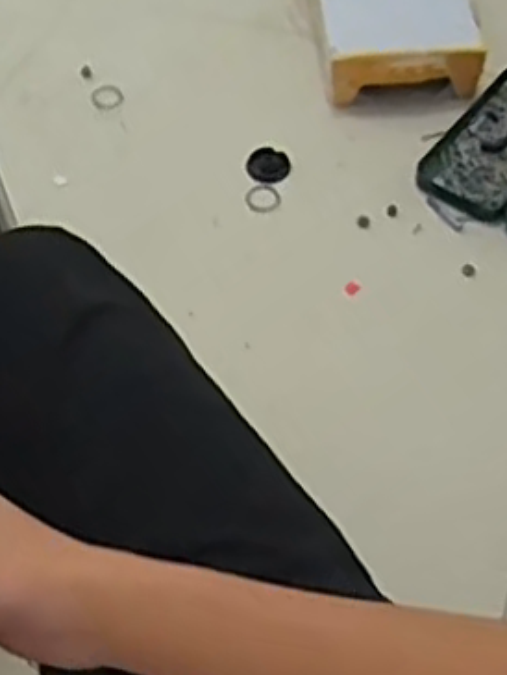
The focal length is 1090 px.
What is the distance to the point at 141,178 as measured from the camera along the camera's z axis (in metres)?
1.385

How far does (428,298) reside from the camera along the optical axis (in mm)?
1276

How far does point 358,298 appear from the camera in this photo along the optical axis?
1.284 m

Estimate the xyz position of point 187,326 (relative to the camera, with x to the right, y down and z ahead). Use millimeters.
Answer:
(-77, -13, 1261)

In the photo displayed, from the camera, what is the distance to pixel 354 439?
48.09 inches

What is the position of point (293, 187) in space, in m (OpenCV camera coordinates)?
(0.049, -0.188, 1.365)

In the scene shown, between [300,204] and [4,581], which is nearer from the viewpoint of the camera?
[4,581]

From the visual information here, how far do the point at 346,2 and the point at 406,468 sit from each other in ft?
2.223

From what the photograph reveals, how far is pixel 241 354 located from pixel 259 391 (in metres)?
0.050

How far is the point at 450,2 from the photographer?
1.457 meters

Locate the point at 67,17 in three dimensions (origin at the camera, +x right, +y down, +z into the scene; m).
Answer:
(-0.267, -0.459, 1.542)

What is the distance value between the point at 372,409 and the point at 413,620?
811 mm

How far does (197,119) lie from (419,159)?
0.976 ft

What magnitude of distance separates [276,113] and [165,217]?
0.721ft

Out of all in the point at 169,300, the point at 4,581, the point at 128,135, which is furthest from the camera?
the point at 128,135

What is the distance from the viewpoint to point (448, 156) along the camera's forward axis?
139.4cm

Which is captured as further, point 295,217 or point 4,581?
point 295,217

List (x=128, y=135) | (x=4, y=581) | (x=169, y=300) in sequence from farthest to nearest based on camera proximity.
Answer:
(x=128, y=135) > (x=169, y=300) > (x=4, y=581)

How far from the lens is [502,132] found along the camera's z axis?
4.567 feet

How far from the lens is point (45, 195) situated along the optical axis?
133.6 centimetres

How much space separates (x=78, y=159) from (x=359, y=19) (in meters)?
0.433

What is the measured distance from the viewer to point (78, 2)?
5.121ft

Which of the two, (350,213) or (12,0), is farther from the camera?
(12,0)
